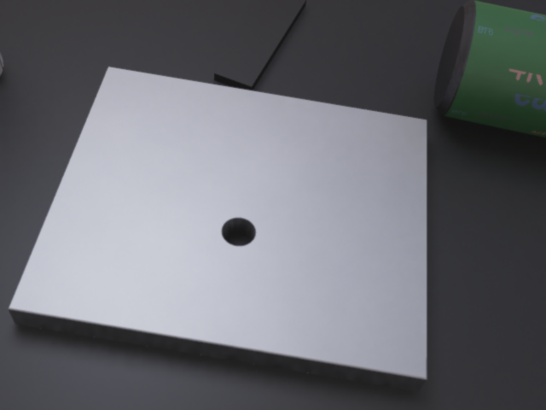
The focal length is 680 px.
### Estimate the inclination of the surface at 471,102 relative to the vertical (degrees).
1 deg

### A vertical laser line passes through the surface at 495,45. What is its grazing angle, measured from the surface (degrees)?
57 deg

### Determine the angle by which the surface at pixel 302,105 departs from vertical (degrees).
90 deg

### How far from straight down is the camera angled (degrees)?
37 deg

